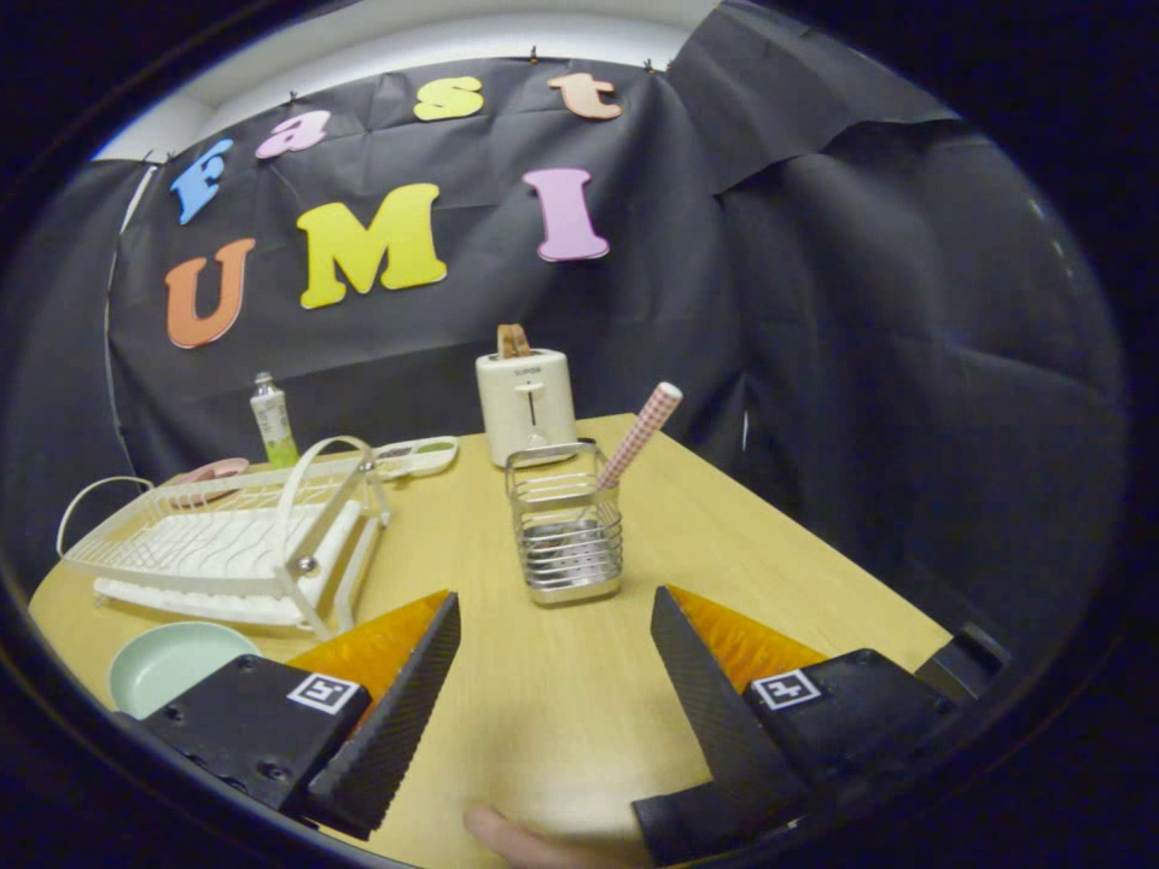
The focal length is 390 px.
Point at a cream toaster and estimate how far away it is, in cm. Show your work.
Pixel: (525, 404)
Edge pixels: (484, 412), (571, 399)
Size in pixels = √((571 − 484)² + (412 − 399)²) = 88 px
Actual size ≈ 11.7 cm
Distance from the camera = focal length × actual size ÷ size in pixels = 390 × 11.7 ÷ 88 = 51.9 cm
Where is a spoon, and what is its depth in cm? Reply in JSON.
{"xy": [639, 436], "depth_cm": 20.7}
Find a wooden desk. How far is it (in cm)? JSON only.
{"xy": [764, 543], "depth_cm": 31.1}
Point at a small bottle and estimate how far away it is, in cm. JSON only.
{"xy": [272, 420], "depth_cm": 52.5}
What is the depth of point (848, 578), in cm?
23.2
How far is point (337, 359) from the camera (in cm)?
74.0
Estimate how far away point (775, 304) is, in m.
0.693
